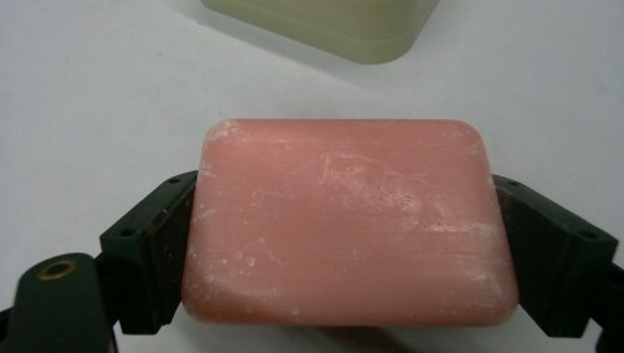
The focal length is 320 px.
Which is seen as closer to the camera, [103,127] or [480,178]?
[480,178]

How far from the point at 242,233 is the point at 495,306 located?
55 mm

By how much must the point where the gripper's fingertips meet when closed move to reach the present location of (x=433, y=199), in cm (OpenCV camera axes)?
(1.9, -0.1, -3.9)

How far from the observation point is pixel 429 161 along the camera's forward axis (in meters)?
0.077

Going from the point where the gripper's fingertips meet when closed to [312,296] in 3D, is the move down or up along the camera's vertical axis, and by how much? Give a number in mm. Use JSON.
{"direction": "down", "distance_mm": 18}

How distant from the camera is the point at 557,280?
0.216ft

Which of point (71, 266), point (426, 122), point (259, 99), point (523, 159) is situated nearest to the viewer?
point (71, 266)

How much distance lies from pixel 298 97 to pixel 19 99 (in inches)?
5.38

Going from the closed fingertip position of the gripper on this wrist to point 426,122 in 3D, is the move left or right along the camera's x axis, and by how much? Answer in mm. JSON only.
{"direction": "right", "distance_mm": 21}

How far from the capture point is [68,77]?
0.159 metres

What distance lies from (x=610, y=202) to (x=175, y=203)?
0.141 m

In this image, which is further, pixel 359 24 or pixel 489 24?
pixel 489 24

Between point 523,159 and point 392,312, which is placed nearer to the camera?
point 392,312

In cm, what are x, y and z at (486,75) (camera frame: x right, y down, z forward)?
(7.6, -4.4, 13.8)

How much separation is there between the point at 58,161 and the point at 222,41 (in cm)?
9.2

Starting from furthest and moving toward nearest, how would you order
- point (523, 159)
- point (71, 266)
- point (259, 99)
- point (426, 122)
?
point (259, 99) → point (523, 159) → point (426, 122) → point (71, 266)

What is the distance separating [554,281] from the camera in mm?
66

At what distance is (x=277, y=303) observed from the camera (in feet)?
0.216

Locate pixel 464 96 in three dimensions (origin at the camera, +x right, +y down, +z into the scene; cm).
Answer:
(6.5, -3.4, 13.4)

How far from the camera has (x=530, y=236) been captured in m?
0.073

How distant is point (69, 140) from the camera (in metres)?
0.141

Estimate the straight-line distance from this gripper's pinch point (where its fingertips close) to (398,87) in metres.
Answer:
0.060

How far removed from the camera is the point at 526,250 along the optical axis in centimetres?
7.4

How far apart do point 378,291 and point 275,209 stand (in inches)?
1.12

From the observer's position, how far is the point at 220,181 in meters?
0.077

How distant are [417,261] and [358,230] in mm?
14

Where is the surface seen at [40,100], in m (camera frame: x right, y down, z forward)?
(-0.131, -0.036, 0.153)
